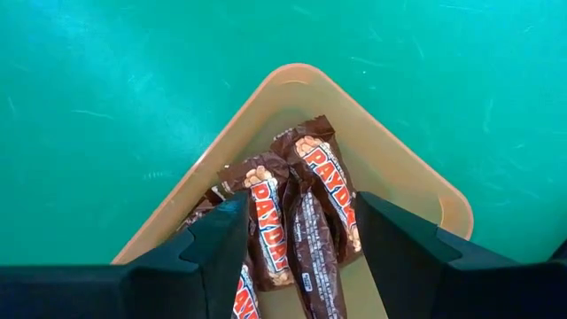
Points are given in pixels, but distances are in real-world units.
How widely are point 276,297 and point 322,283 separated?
0.058 metres

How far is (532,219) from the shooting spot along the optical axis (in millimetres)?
209

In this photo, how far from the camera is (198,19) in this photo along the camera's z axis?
199mm

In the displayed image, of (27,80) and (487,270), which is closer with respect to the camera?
(487,270)

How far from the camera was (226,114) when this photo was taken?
20.0 cm

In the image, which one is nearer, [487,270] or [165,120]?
[487,270]

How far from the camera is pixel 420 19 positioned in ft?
0.673

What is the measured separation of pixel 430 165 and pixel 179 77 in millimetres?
187

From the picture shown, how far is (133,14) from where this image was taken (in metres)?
0.197

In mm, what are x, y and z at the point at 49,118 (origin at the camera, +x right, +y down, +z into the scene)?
(-160, -28, 195)

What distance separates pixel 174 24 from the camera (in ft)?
0.651

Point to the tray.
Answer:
(400, 168)

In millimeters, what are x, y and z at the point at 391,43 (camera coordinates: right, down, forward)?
(77, -82, 204)

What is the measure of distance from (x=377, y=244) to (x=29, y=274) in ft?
0.269

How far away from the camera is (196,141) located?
0.200 m

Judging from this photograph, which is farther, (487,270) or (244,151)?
(244,151)

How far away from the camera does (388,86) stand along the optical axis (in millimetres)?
205

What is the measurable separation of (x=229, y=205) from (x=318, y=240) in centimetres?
7.9
